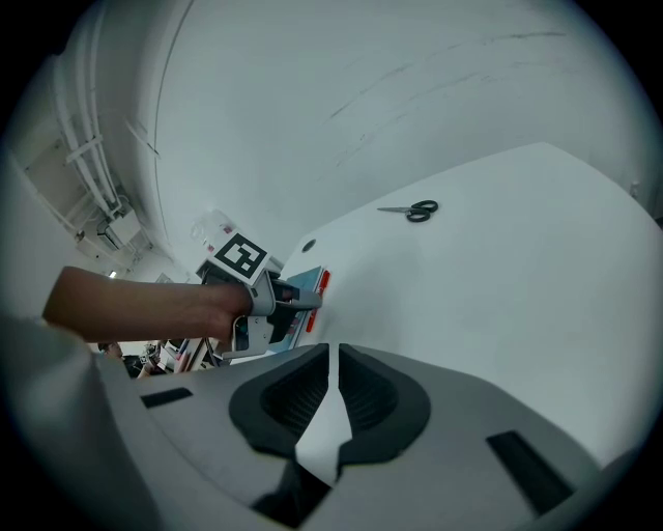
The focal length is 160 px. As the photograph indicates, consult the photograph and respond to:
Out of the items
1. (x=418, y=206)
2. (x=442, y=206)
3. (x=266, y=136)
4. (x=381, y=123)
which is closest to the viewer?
(x=442, y=206)

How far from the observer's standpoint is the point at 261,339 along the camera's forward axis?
0.181 m

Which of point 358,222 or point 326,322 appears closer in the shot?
point 326,322

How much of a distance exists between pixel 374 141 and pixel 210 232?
1297 millimetres

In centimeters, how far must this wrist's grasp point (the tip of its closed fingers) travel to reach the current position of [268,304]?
10.8

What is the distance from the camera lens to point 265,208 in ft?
3.067

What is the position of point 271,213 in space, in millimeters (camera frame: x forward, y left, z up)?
(947, 396, 341)

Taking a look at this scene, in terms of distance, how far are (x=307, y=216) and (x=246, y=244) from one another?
0.728 metres

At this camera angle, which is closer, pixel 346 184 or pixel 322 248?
pixel 322 248

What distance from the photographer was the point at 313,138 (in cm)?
54.1

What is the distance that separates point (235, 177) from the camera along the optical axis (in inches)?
31.83

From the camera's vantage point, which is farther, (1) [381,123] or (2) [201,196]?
(2) [201,196]

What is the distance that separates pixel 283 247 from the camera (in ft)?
3.899

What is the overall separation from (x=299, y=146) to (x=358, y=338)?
74.9 centimetres

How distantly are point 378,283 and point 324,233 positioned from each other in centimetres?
34.7

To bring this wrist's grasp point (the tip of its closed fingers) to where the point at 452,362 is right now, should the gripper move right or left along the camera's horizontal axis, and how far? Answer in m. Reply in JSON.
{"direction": "right", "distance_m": 0.121}

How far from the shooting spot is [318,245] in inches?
20.20

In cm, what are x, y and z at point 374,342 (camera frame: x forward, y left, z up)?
(18.4, -5.2, -9.7)

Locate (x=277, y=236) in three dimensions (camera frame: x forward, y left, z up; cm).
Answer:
(111.3, 41.6, 21.4)

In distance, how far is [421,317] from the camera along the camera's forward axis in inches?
6.58

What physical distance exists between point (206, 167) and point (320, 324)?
125.2 cm

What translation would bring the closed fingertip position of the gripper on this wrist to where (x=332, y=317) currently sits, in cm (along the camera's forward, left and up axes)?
(15.4, -0.5, -3.6)

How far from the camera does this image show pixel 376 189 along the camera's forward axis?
62.8 cm

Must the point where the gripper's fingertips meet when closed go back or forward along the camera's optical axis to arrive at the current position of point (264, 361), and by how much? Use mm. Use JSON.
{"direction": "back", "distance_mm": 29}

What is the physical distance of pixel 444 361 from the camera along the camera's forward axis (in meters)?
0.121

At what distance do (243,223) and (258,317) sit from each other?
3.900ft

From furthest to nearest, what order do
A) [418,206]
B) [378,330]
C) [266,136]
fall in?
1. [266,136]
2. [418,206]
3. [378,330]
